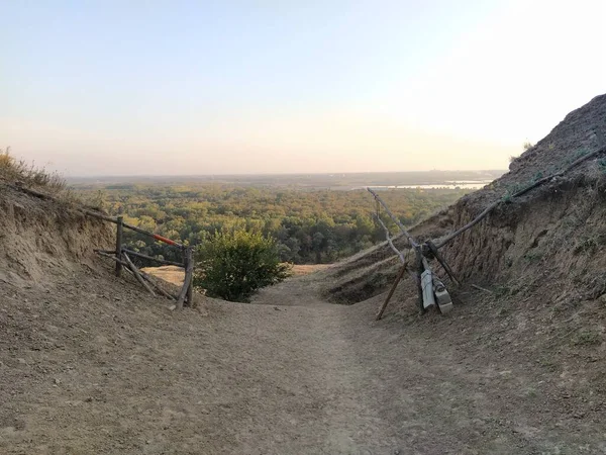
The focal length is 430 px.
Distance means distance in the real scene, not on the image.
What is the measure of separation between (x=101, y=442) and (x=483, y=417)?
3.79 m

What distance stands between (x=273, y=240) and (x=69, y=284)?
38.0 feet

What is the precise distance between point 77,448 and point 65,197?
681cm

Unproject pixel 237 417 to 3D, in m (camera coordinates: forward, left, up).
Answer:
(4.95, 0.74, -2.16)

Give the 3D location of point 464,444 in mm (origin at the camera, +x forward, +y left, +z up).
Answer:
(4234, -1570, -2111)

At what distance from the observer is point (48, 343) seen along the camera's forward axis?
5598 millimetres

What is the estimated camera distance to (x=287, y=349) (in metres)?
8.43

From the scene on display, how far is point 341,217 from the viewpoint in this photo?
6191 cm

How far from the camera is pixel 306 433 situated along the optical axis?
474 cm

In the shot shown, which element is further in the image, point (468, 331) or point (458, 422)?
point (468, 331)

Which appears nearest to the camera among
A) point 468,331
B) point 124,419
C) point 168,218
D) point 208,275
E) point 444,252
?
point 124,419

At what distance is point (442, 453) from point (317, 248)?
41090 millimetres

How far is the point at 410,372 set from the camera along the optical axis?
654cm

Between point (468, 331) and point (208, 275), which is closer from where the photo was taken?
point (468, 331)

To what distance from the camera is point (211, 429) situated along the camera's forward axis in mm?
4551

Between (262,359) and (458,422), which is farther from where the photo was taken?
(262,359)

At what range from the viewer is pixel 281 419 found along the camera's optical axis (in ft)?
16.6

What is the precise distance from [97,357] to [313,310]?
9104 mm

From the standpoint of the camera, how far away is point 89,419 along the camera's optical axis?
4.20m

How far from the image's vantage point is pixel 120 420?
170 inches

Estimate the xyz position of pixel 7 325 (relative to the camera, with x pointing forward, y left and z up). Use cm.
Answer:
(556, 378, -125)

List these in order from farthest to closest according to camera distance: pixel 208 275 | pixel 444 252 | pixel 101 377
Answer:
1. pixel 208 275
2. pixel 444 252
3. pixel 101 377

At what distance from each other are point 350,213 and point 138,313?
6133cm
